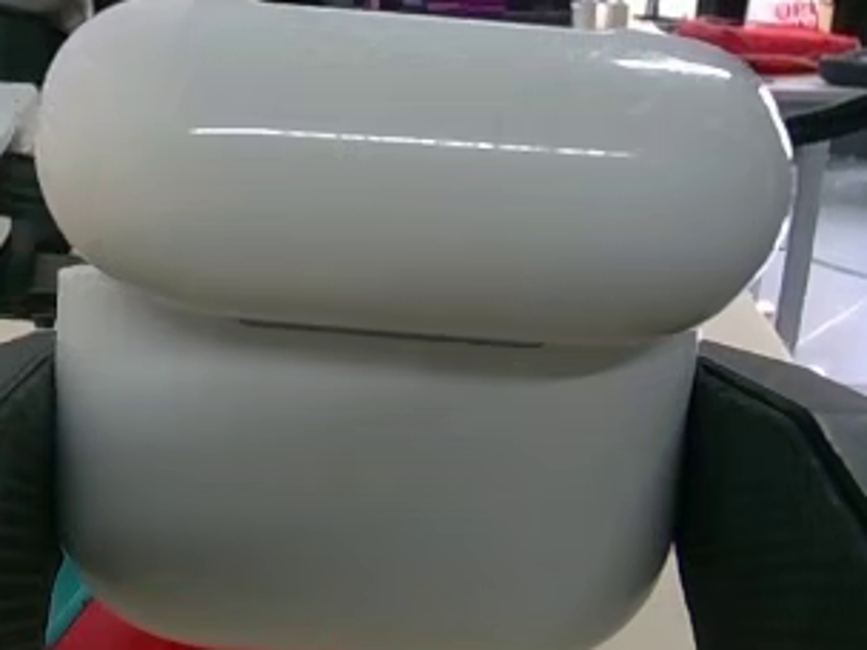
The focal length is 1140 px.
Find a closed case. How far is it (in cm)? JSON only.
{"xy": [414, 317], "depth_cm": 7.9}
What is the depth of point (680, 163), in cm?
7.5
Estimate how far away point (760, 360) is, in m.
0.09
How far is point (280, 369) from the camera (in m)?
0.08
